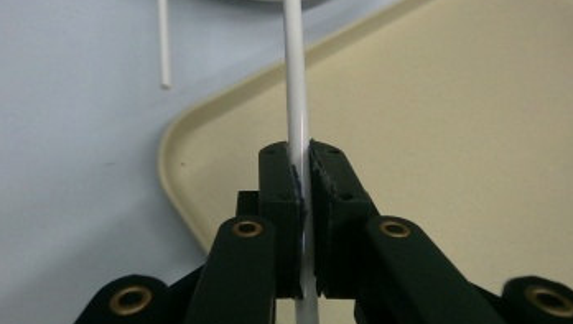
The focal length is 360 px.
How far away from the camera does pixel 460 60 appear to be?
9.84 inches

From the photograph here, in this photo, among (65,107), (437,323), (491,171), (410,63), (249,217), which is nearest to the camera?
(437,323)

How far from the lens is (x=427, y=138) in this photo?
0.213 metres

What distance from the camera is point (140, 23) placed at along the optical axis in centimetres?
20.7

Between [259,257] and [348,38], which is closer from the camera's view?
[259,257]

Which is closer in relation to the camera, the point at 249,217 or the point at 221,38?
the point at 249,217

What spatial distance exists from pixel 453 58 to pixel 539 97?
0.064 m

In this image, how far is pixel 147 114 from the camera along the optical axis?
0.599 feet

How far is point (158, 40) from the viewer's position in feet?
0.670

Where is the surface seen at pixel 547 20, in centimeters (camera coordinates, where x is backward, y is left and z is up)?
(-29.5, -21.0, 11.4)

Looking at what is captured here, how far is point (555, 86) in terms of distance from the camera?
0.853 feet

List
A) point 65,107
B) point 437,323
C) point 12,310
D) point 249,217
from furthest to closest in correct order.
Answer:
point 65,107, point 12,310, point 249,217, point 437,323

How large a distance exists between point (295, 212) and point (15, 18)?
0.211m

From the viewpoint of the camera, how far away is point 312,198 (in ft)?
0.305

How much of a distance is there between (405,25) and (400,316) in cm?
23.8

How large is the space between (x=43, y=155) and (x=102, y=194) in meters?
0.036

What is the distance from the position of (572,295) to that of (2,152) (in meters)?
0.205

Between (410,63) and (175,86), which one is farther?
(410,63)

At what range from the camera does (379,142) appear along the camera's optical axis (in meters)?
0.204

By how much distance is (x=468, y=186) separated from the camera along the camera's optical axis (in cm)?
20.5

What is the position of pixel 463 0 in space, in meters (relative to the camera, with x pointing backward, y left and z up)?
(-0.281, -0.138, 0.126)

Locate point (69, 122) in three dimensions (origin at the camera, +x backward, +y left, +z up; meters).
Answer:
(-0.172, 0.108, 0.020)

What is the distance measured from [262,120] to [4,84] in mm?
133
